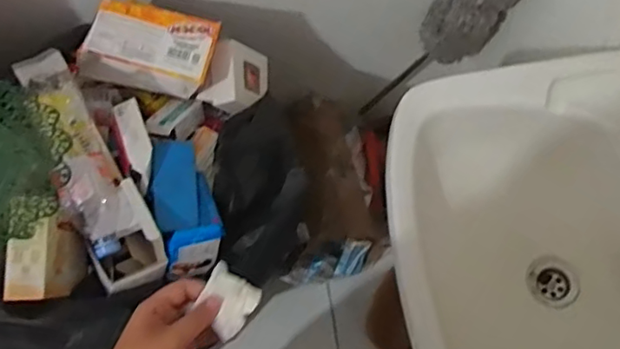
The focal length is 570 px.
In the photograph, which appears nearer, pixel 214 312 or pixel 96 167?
pixel 214 312

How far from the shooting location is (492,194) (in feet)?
2.434

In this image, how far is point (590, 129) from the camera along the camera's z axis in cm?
68.0

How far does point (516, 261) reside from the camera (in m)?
0.756

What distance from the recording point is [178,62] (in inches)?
33.28

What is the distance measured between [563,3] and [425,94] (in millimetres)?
371

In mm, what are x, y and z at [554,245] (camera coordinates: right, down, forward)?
(319, 92, 734)

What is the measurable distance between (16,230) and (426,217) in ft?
1.741

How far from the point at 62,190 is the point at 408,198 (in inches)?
17.54

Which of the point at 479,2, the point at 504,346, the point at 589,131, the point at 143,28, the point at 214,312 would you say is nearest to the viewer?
the point at 214,312

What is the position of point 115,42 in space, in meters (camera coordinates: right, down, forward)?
(-0.284, -0.194, 0.842)

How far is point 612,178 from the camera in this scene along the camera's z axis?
0.687 metres

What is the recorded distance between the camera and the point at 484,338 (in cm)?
77.5

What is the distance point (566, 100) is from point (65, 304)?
0.695 meters

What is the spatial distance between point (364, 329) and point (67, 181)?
0.824m

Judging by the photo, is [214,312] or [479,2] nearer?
[214,312]

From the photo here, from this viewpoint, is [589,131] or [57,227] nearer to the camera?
[589,131]

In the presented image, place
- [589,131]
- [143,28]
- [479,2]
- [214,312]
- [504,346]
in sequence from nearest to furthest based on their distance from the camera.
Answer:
[214,312]
[589,131]
[504,346]
[143,28]
[479,2]

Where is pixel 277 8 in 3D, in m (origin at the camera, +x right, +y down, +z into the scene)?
(-0.059, -0.305, 1.045)

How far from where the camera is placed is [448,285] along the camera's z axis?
2.559 feet

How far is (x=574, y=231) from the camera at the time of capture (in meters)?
0.721

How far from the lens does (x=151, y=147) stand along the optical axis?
2.620 ft

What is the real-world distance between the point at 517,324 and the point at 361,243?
53.5 centimetres
